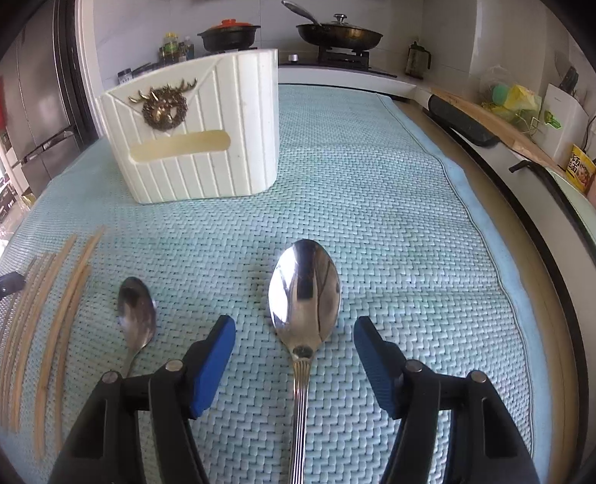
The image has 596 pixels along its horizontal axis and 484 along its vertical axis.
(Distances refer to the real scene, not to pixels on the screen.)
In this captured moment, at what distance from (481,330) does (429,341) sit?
1.93 inches

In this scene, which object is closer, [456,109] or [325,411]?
[325,411]

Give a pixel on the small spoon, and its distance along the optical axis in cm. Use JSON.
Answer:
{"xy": [136, 317], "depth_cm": 10.8}

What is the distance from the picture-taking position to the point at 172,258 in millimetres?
159

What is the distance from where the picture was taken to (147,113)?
0.13 metres

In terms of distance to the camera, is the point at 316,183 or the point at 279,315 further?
the point at 316,183

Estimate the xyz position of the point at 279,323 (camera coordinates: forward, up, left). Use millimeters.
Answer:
(111, -40, 9)

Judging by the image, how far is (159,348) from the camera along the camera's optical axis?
0.372 ft

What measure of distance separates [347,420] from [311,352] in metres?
0.04

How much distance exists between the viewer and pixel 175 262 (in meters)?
0.16

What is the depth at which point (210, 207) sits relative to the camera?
0.19 metres

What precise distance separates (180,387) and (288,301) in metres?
0.07

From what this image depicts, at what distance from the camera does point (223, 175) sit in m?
0.19

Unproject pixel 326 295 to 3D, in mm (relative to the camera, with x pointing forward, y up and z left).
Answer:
(114, -27, -14)

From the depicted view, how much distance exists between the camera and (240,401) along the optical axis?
0.322 feet

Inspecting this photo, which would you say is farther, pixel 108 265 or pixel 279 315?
pixel 108 265

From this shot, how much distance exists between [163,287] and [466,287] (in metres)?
0.23

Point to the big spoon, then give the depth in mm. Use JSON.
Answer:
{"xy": [304, 293], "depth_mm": 113}

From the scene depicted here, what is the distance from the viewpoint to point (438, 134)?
0.37 meters
